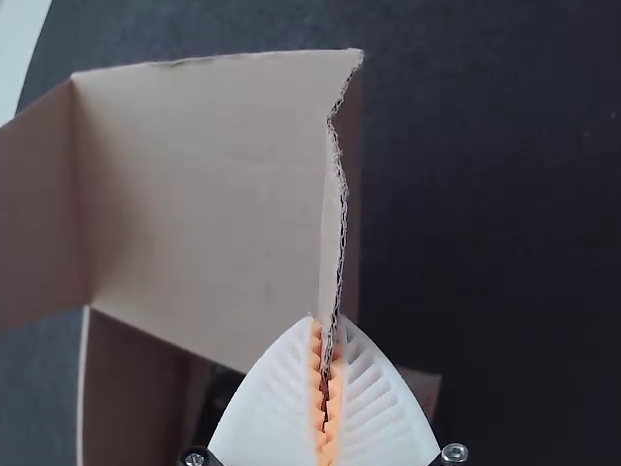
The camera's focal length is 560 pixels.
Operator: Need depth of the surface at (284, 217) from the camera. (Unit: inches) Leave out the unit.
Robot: 7.4
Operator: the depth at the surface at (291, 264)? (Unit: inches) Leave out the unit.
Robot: 7.5
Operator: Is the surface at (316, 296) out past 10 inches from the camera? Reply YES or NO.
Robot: NO
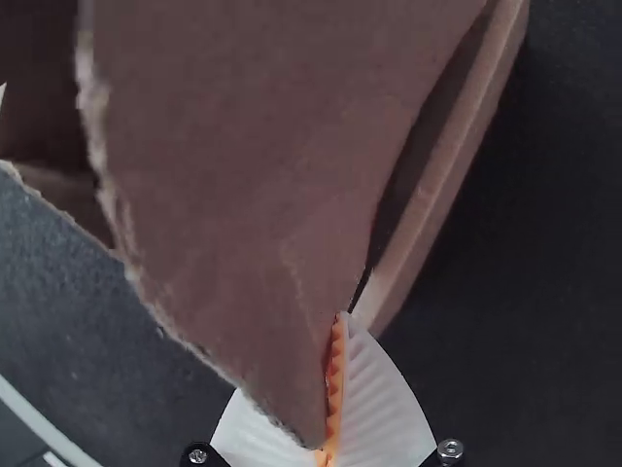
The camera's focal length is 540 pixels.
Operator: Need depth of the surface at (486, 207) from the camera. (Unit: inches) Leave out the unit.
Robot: 8.0
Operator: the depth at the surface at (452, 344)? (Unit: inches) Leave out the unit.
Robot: 8.5
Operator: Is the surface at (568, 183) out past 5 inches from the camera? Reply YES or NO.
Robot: YES
